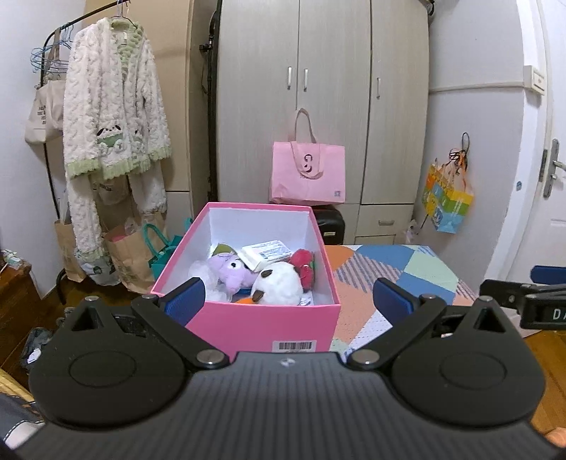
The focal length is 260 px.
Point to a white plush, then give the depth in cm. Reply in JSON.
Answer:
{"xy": [279, 285], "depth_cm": 35.3}

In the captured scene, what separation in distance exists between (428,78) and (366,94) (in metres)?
0.447

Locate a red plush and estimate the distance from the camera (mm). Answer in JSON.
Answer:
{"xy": [304, 264], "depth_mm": 419}

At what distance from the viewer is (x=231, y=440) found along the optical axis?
3.4 cm

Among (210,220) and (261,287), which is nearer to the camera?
(261,287)

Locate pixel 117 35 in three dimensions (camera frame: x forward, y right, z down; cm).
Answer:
(68.4, -65.6, -71.5)

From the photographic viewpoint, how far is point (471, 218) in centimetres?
89.1

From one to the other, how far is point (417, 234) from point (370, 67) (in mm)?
908

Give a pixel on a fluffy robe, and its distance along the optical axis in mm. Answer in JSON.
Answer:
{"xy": [113, 105], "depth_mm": 758}

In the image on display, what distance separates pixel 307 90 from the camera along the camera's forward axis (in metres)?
1.079

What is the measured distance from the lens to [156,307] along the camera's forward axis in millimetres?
83

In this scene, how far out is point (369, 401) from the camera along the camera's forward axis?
44 mm

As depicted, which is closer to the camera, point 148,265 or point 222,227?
point 222,227

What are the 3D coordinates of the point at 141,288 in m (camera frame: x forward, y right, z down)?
(1.074, -0.674, 0.327)

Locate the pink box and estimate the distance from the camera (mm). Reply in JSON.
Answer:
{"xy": [248, 318], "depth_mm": 258}

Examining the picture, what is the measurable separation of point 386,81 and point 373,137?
291 millimetres

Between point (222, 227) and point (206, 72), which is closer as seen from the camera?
point (222, 227)

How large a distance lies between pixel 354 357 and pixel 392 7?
4.886ft

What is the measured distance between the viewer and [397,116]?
1.165 metres

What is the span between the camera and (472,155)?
87.4cm

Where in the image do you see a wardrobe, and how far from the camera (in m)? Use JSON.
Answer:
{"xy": [318, 88], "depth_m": 1.081}

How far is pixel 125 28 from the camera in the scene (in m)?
0.711

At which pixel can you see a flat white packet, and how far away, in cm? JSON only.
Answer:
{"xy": [267, 251], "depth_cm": 41.5}
